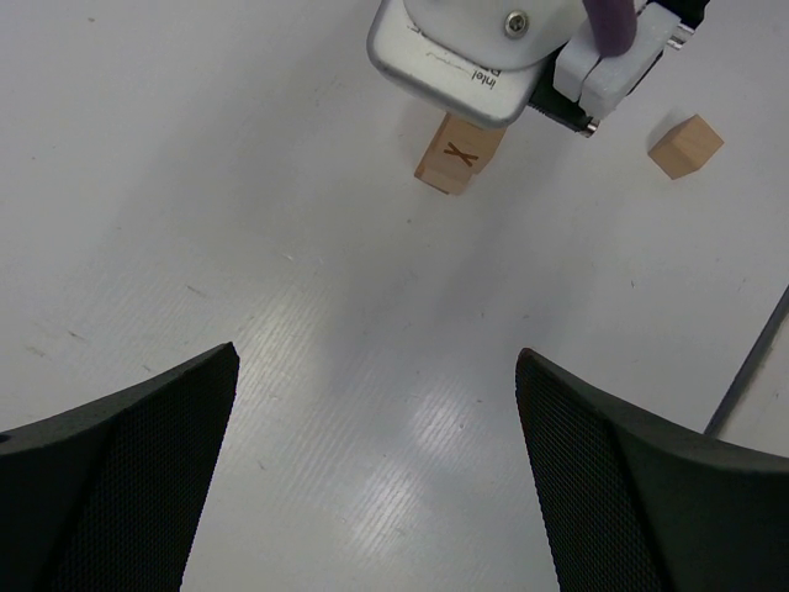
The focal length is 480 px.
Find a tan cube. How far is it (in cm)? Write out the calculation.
Position in the image: (686, 148)
Opposite edges: (669, 131), (703, 165)
Size in pixels = √((703 − 669)² + (165 − 131)²) = 48 px
Real size ≈ 3.5 cm
Distance from the camera = focal length × real size / size in pixels = 480 × 3.5 / 48 = 35.0 cm
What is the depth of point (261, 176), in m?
0.350
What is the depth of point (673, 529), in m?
0.064
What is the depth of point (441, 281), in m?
0.357
